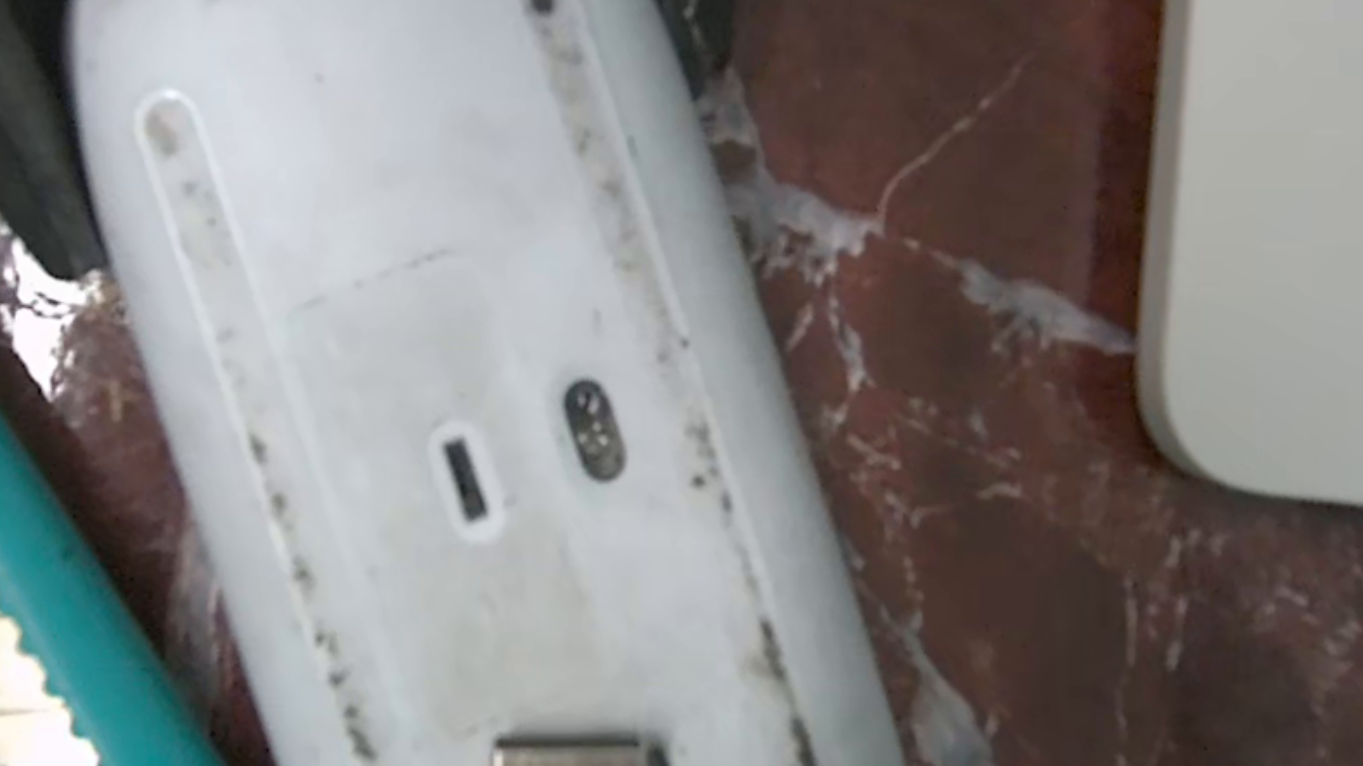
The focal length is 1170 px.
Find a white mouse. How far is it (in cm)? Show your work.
Position in the image: (445, 314)
Opposite edges: (202, 528), (769, 339)
Apparent size = √((769 - 202)² + (528 - 339)²) = 598 px
True size ≈ 5.1 cm
Depth = focal length × true size / apparent size = 1170 × 5.1 / 598 = 10.0 cm
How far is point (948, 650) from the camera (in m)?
0.13
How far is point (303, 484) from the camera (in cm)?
9.6
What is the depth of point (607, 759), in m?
0.09
